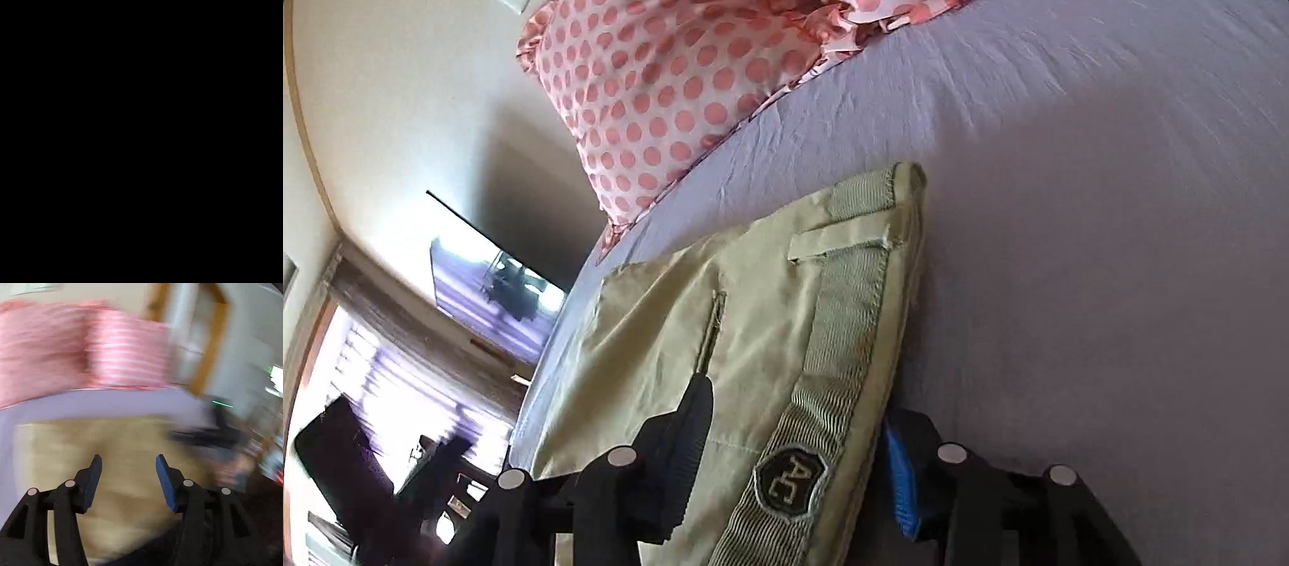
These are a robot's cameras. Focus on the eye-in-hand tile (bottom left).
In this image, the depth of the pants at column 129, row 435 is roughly 308 millimeters.
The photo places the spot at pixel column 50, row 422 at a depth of 266 millimeters.
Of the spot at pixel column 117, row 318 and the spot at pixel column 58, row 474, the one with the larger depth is the spot at pixel column 117, row 318.
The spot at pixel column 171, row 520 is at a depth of 165 millimeters.
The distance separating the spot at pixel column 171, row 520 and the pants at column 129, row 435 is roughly 204 millimeters.
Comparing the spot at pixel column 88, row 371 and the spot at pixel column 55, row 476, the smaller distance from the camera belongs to the spot at pixel column 55, row 476.
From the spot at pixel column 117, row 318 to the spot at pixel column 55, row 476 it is 601 millimeters.
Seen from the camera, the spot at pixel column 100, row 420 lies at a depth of 324 millimeters.
